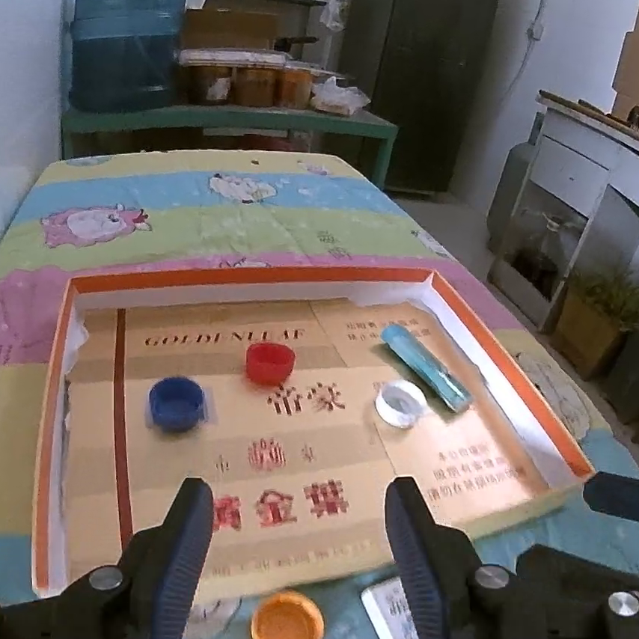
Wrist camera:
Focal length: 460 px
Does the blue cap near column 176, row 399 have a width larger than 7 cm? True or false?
false
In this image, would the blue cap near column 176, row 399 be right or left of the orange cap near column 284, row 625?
left
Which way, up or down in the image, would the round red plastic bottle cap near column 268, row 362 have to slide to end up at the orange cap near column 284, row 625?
down
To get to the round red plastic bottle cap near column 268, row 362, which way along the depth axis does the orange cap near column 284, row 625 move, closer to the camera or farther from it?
farther
